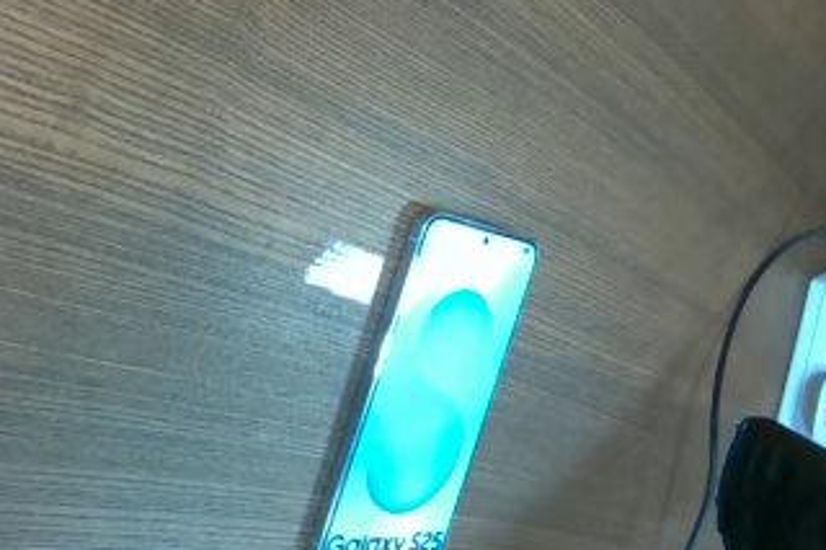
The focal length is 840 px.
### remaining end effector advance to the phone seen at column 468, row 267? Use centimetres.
20.8

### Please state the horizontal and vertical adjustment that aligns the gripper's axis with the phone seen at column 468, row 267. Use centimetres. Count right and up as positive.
(5.5, -11.1)

